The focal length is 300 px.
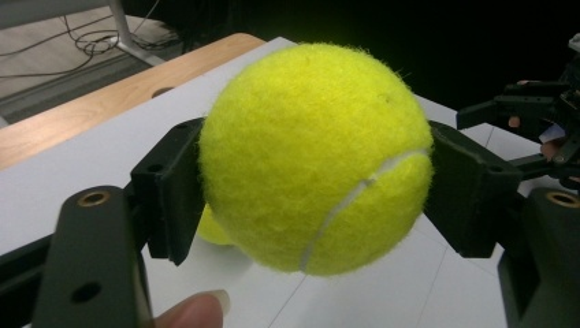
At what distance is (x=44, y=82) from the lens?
1536mm

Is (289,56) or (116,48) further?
(116,48)

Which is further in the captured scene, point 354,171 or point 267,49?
point 267,49

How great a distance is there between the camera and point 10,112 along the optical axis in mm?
1344

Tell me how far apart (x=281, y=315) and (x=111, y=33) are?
2.337 meters

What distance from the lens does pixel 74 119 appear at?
39.1cm

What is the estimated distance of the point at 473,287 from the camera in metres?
0.260

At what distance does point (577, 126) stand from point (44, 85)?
2.008 meters

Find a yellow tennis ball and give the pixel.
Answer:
(318, 156)

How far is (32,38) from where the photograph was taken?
1.828 metres

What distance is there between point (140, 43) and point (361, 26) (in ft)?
5.003

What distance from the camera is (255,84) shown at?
0.199 feet

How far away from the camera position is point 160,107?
0.387 meters

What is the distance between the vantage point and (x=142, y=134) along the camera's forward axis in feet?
1.146

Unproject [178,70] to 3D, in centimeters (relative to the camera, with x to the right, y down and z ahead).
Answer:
(-18.7, -15.8, 49.8)

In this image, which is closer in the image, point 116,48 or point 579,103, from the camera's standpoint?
point 579,103

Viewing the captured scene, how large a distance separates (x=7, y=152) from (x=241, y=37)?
42.9 cm

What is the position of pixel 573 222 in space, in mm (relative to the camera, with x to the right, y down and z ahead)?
(58, 12, 61)

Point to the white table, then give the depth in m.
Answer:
(88, 156), 0.318 m
